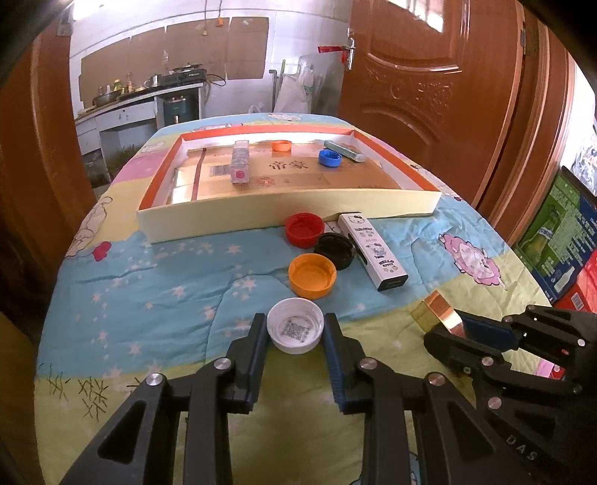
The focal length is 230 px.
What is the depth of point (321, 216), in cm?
19.5
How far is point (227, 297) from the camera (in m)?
0.14
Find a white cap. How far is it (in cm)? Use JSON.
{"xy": [295, 320], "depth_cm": 12.1}
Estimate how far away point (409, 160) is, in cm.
38.6
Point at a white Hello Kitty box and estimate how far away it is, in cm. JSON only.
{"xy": [384, 268], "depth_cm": 15.2}
